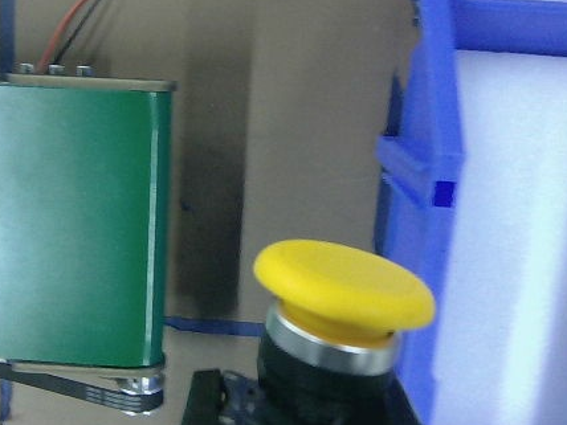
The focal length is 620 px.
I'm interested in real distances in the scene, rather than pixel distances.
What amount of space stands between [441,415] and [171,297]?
18.4cm

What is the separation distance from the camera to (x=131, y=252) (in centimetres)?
31.9

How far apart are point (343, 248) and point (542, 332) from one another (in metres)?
0.26

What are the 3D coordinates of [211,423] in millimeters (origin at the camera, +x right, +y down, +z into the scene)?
(-15, 45, 132)

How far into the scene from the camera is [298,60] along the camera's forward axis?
1.195 ft

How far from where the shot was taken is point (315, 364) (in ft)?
0.45

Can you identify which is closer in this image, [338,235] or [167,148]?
[167,148]

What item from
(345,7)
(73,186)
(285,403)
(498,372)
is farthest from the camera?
(498,372)

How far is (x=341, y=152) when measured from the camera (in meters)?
0.38

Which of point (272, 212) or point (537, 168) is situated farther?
point (272, 212)

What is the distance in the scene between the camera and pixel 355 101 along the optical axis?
37.1cm

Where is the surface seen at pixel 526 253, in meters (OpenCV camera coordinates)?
(0.141, 0.024, 0.369)

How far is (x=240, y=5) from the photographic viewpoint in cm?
35.6

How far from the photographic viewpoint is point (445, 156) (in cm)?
24.4

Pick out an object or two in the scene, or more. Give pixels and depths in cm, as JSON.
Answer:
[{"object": "yellow button", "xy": [345, 286], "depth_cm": 14.2}]

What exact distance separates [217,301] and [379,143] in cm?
14.4

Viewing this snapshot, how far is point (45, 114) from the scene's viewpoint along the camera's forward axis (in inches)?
11.79

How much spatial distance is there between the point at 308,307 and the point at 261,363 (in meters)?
0.02
